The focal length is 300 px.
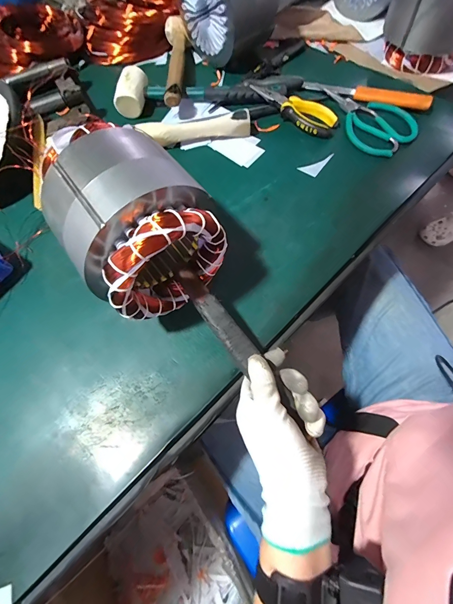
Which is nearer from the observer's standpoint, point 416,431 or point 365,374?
point 416,431

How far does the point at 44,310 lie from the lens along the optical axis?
0.39m

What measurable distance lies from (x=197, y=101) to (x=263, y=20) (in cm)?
17.7

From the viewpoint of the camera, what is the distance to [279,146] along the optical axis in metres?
0.48

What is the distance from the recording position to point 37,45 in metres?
0.56

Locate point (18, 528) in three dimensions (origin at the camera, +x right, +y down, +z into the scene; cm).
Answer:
(-20.3, 22.0, 29.4)

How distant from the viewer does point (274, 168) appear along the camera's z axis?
46.3 cm

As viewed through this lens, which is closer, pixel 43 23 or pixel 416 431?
pixel 416 431

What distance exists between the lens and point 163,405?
0.34 m

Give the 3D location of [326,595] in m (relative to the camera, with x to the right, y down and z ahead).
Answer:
(0.078, 0.230, 0.237)

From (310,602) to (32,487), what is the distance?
0.28 meters

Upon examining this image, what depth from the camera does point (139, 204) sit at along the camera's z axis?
26.9 centimetres

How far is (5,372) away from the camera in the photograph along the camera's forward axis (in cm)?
35.7

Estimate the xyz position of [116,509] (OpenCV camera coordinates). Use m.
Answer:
(-0.112, 0.212, 0.310)

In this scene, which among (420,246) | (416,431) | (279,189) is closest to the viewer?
(416,431)

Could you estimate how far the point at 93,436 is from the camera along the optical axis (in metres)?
0.33

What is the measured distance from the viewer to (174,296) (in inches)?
14.04

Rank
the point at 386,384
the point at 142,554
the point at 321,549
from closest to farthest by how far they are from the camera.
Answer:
the point at 321,549, the point at 386,384, the point at 142,554

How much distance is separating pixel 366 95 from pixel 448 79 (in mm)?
166

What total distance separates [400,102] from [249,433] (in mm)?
561

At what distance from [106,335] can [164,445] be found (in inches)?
5.92

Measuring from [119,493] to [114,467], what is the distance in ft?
0.08

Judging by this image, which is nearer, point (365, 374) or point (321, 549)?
point (321, 549)
